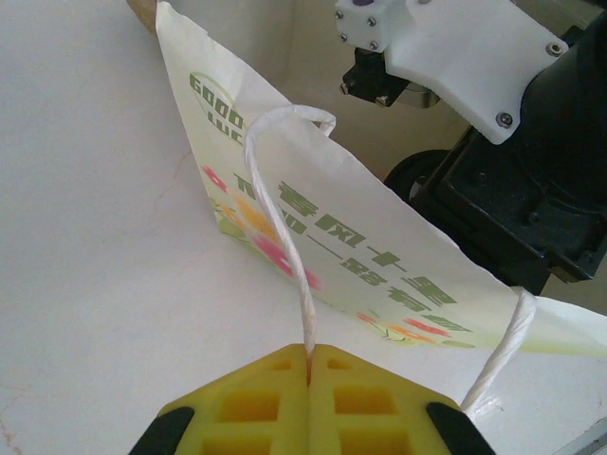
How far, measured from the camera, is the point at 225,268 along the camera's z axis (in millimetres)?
358

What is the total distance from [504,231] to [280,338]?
25.5 cm

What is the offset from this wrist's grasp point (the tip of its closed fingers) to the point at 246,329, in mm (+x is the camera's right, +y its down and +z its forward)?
(-55, 60, 250)

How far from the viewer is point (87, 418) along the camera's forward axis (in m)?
0.31

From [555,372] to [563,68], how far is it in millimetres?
364

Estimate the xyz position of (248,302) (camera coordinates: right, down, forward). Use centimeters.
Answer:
(-5.2, 7.2, 35.1)

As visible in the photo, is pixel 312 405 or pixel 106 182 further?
pixel 106 182

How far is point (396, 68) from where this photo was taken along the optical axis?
0.460ft

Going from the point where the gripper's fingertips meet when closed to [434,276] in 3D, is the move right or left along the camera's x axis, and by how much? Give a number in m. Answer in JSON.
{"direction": "right", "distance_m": 0.048}

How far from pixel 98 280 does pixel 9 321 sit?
3.01 inches

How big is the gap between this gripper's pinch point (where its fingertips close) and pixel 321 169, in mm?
63

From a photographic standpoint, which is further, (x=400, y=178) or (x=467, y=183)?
(x=400, y=178)

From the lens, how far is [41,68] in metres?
0.40

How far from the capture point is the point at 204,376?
1.073 ft

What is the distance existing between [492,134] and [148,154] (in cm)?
34.1

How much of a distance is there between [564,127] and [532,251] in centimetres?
4.2

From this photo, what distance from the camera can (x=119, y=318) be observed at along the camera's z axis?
33.2 centimetres

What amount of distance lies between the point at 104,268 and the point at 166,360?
10.3 cm

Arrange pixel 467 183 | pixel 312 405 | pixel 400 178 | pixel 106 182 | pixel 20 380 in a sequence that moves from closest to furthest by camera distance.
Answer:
pixel 312 405 < pixel 467 183 < pixel 400 178 < pixel 20 380 < pixel 106 182

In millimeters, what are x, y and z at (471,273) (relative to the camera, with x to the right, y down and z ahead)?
(55, 15, 122)

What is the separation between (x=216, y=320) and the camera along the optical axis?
1.125 feet

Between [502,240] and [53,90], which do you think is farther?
[53,90]

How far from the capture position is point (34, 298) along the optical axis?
0.33 meters

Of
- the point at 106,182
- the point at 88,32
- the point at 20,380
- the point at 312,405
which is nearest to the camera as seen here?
the point at 312,405

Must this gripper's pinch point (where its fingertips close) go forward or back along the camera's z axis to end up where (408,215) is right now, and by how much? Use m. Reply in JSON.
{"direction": "forward", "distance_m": 0.024}

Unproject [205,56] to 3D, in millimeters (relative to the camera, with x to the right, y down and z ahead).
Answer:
(-33, -57, 123)

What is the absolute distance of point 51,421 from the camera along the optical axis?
0.990 feet
